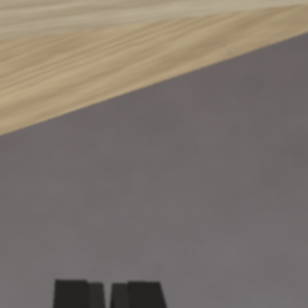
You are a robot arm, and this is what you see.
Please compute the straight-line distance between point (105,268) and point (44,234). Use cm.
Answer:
Best guess: 7.1 centimeters.
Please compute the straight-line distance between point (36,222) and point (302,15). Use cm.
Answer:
Best guess: 46.9 centimeters.
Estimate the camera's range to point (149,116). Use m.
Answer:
Maybe 0.842 meters.
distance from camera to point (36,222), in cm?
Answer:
76.9 centimeters from the camera.
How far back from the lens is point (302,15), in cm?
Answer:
I'd estimate 34.6 centimeters.
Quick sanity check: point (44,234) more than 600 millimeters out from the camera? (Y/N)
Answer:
Y
